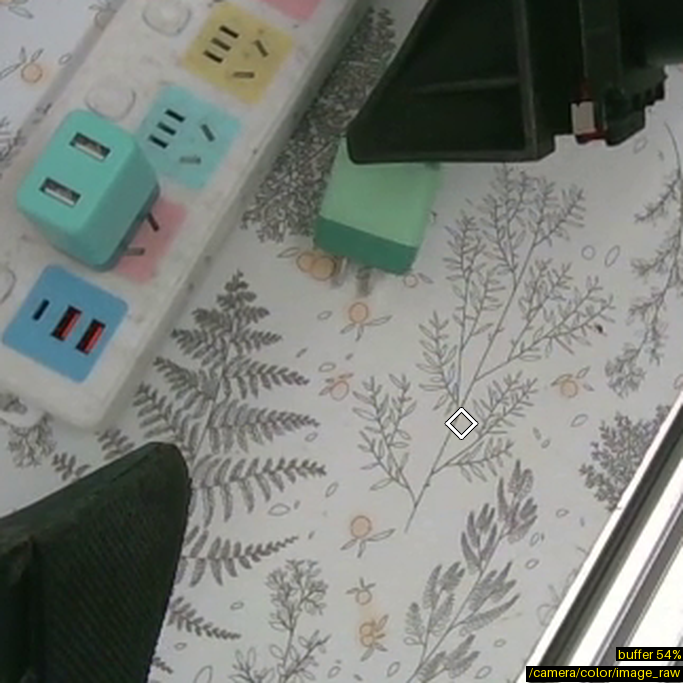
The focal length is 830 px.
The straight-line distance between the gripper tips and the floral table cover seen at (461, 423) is 20 centimeters.
